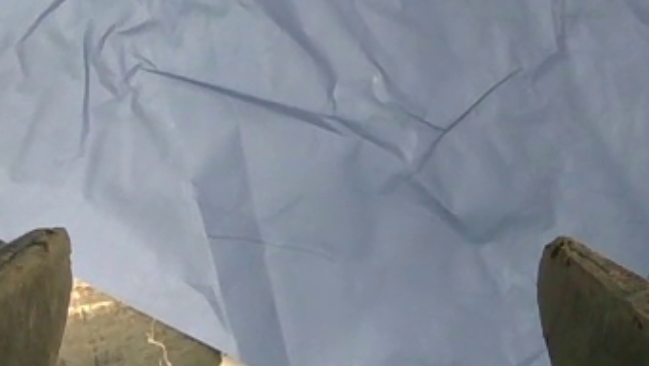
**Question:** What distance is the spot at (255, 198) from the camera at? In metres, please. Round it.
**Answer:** 0.34 m.

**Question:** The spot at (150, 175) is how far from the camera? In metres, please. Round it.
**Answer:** 0.32 m.

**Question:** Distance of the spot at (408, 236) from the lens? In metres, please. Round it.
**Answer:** 0.39 m.

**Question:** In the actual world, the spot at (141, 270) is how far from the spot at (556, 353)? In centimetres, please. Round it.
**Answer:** 21 cm.

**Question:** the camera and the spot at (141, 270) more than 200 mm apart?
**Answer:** Yes.

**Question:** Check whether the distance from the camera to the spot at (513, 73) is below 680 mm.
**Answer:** Yes.

